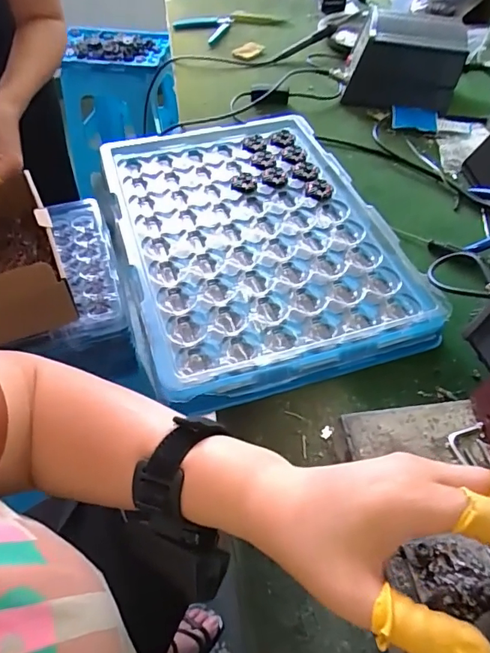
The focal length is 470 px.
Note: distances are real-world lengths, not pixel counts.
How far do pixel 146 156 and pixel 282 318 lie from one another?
1.025ft

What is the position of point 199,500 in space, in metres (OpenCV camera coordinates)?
(-0.026, 0.100, 0.266)

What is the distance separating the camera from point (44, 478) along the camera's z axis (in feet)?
1.060

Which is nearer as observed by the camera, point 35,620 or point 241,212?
point 35,620

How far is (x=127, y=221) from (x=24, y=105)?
269 millimetres

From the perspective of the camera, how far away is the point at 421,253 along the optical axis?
0.538 m

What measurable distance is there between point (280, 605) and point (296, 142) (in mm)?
530

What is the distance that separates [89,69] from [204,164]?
47.84 inches

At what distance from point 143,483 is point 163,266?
253 mm

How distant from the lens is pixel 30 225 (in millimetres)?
734

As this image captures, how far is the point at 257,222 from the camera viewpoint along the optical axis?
524 millimetres

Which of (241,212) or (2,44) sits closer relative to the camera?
(241,212)

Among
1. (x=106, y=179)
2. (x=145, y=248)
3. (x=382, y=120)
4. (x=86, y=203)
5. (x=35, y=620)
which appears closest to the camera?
(x=35, y=620)

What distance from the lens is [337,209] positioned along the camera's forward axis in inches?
21.21

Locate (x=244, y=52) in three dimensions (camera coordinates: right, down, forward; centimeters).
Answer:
(-0.2, -50.4, 85.5)

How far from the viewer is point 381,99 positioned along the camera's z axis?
746 mm

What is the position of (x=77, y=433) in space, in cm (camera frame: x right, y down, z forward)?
(-11.3, 7.2, 31.4)

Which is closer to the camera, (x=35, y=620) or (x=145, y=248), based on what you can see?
(x=35, y=620)

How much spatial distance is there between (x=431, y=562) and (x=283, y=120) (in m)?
0.552

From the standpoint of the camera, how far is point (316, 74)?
750mm

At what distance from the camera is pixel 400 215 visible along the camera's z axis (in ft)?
1.791

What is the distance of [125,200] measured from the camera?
52.4 centimetres

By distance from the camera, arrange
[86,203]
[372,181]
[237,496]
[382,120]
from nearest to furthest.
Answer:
[237,496]
[372,181]
[382,120]
[86,203]
